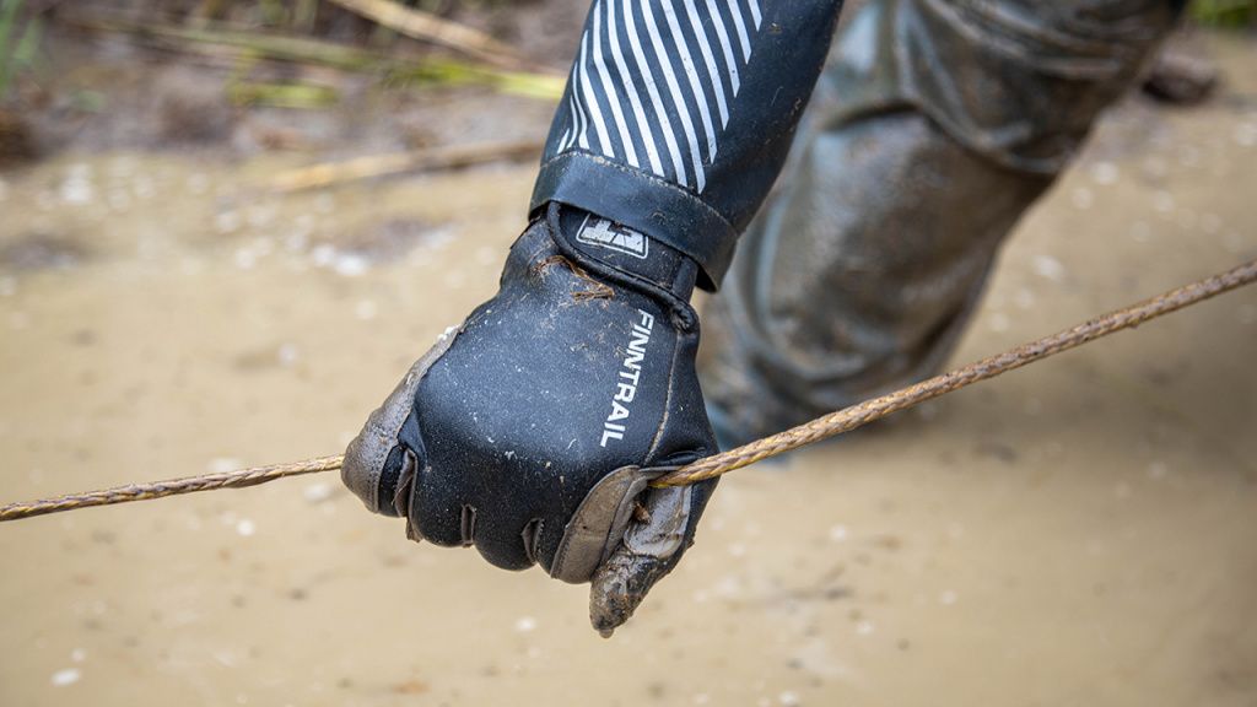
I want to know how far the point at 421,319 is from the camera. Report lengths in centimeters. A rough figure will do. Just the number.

130

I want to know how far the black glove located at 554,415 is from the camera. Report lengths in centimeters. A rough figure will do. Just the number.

72

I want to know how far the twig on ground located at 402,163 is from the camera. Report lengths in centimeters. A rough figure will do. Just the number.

157

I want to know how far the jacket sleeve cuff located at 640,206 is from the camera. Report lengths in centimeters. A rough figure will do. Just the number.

75

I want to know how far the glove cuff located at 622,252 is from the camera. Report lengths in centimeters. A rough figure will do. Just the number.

75

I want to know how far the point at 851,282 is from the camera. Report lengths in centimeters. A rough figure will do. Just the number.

113

